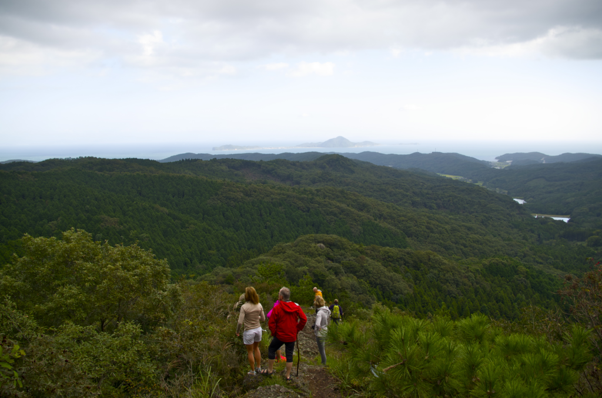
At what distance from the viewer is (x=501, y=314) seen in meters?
47.7

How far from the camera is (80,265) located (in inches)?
420

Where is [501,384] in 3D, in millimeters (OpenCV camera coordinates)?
(2119, 1958, 3035)

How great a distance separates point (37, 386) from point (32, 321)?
2.97m

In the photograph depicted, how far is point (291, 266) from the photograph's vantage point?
130 ft

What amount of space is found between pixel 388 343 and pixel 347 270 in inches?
1809

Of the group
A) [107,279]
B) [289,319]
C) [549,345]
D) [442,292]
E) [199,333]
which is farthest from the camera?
[442,292]

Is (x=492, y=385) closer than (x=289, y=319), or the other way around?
(x=492, y=385)

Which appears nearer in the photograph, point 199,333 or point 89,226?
point 199,333

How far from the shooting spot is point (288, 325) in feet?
19.1

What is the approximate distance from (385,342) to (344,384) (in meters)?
2.34

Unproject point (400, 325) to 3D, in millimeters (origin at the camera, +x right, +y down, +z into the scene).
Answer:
(1366, 1737, 3941)

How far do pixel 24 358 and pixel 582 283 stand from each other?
15.4 m

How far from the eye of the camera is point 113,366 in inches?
243

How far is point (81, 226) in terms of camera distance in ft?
211

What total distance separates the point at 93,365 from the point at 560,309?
47.4ft

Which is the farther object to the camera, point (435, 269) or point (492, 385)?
point (435, 269)

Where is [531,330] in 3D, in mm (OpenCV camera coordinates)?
(8608, 4902, 10727)

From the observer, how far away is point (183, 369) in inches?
266

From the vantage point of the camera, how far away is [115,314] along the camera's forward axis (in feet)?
33.8

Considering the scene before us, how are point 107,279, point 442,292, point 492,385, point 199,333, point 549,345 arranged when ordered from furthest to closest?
point 442,292, point 107,279, point 199,333, point 549,345, point 492,385

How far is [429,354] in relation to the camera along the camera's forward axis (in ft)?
11.6

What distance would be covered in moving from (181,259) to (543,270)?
84518 millimetres
